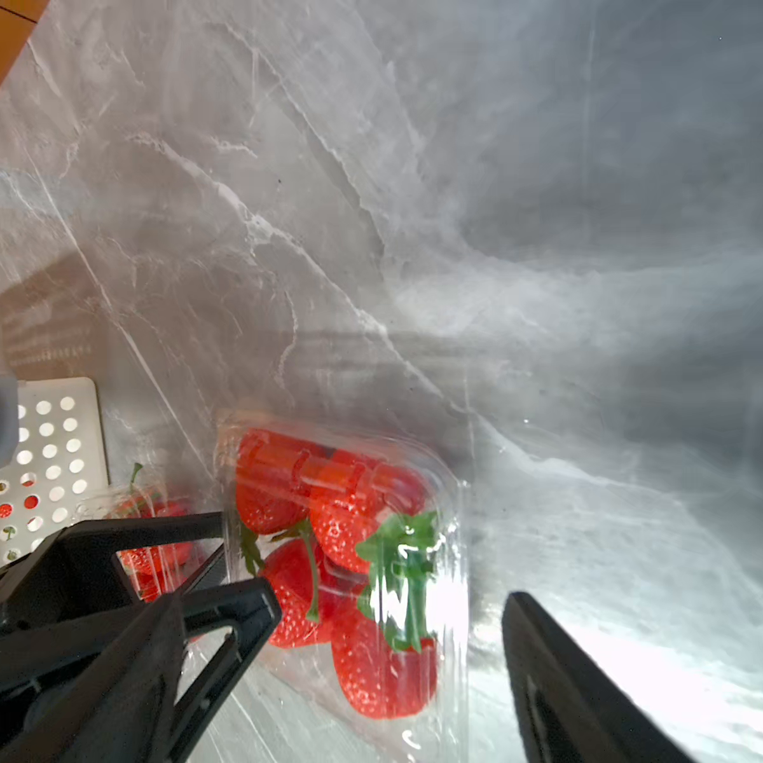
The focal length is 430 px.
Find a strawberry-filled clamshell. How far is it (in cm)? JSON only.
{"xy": [341, 504], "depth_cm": 14.1}
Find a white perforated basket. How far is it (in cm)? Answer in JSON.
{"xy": [32, 494], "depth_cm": 30.1}
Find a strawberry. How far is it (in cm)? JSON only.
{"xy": [387, 679], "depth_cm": 14.2}
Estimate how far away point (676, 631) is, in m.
0.114
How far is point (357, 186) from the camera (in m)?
0.163
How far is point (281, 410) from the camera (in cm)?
20.3
